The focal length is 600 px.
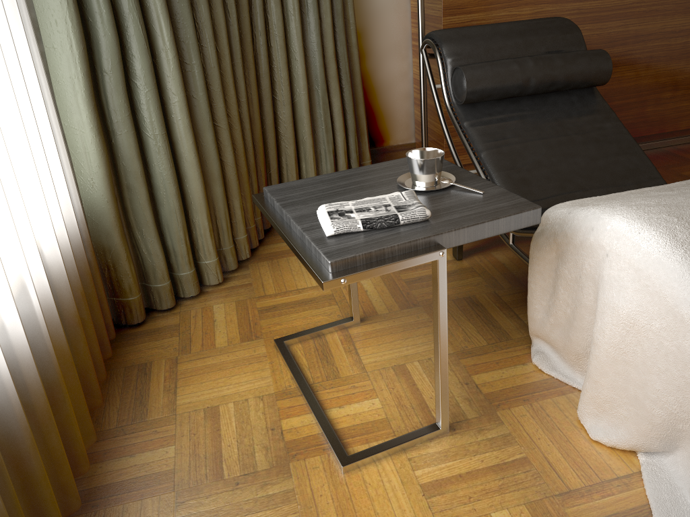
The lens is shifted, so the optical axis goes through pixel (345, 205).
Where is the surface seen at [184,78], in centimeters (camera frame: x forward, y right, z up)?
(197, -53, 42)

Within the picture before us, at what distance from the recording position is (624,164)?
6.41ft

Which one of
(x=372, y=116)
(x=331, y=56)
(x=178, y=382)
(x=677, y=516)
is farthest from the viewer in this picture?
(x=372, y=116)

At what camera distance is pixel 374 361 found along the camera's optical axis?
67.0 inches

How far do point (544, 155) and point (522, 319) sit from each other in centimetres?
54

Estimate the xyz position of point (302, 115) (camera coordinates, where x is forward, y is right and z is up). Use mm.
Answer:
(2610, -185, 393)

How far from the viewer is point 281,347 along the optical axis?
1.76 meters

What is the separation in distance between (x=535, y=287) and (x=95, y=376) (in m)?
1.18

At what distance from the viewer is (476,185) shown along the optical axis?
1488 mm

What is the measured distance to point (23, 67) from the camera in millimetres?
1424

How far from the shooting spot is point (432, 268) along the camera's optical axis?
1.27 m

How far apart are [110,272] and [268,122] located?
0.93 meters

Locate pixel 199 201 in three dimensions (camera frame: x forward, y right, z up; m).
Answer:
(2.03, -0.50, 0.01)

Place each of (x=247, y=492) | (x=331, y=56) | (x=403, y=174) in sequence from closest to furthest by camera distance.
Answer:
(x=247, y=492) → (x=403, y=174) → (x=331, y=56)

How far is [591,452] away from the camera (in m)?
1.34

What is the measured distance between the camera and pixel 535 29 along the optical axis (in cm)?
220

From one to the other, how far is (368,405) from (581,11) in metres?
2.19

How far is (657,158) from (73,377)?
2870mm

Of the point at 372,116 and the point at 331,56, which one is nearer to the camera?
the point at 331,56

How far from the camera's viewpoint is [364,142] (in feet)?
9.73

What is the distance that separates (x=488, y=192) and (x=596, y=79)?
94cm

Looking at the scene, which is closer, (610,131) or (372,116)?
(610,131)
